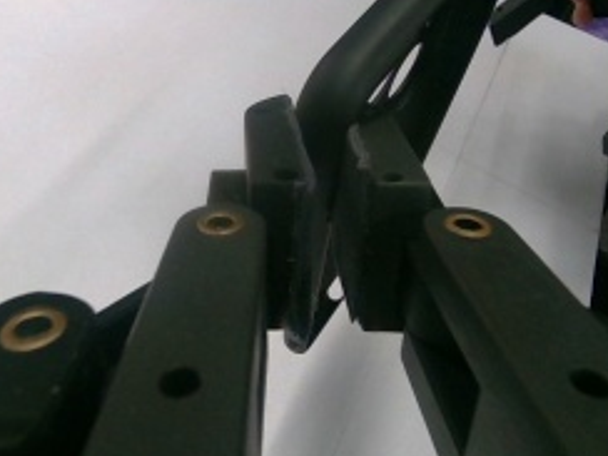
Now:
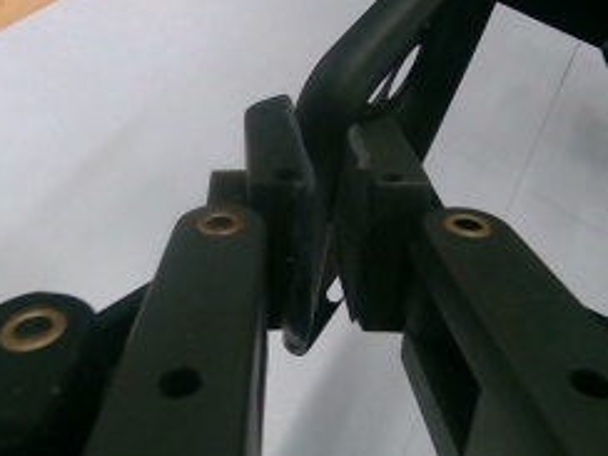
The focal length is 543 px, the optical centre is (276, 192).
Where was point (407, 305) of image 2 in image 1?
on the gripper
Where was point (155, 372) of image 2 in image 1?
on the gripper
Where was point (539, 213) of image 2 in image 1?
[480, 186]
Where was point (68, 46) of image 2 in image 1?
out of view
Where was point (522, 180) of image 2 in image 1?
[462, 153]
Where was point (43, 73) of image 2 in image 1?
out of view
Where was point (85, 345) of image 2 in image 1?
on the gripper
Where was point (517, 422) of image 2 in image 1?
on the gripper
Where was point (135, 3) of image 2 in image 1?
out of view
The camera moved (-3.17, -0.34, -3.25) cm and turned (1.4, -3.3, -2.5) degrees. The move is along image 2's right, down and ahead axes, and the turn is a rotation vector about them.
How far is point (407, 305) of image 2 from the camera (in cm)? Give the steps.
In image 1: it moves with the camera, so can't triangulate
Estimated depth: about 9.1 cm
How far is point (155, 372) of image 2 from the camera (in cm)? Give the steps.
In image 1: it moves with the camera, so can't triangulate
Estimated depth: about 5.6 cm
